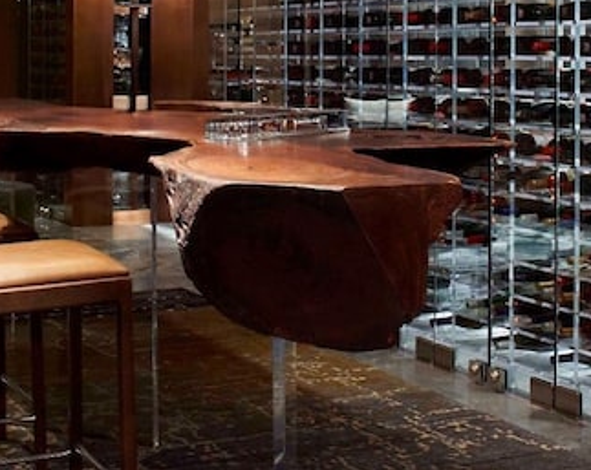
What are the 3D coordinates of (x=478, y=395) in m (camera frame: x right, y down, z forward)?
(0.69, 0.61, 5.13)

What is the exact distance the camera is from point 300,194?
7.32 ft

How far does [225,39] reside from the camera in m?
7.54

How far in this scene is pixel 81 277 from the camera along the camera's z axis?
3032mm

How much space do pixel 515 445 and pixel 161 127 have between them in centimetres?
159

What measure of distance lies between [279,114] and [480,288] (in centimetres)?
202

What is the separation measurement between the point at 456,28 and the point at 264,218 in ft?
11.0

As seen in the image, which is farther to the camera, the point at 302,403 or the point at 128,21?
the point at 128,21

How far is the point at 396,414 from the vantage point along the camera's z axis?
4.75 metres

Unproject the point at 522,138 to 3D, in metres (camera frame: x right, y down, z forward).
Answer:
(0.86, -0.37, 5.08)

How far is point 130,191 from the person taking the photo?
33.0 ft

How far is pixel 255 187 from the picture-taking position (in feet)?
7.52

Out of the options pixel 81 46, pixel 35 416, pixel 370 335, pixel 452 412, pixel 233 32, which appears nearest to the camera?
pixel 370 335

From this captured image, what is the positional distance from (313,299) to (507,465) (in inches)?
80.8

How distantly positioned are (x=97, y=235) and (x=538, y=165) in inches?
196

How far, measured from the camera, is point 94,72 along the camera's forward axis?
10.2m

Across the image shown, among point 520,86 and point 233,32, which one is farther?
point 233,32

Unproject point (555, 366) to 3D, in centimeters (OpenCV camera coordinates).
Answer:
(95, 48, 494)

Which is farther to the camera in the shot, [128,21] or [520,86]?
[128,21]

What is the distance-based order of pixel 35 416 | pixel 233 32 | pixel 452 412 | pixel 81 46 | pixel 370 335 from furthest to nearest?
pixel 81 46 → pixel 233 32 → pixel 452 412 → pixel 35 416 → pixel 370 335

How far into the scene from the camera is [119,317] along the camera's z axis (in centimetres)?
302

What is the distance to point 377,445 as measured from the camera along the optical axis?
14.2 ft

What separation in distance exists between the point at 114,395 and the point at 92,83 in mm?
5630
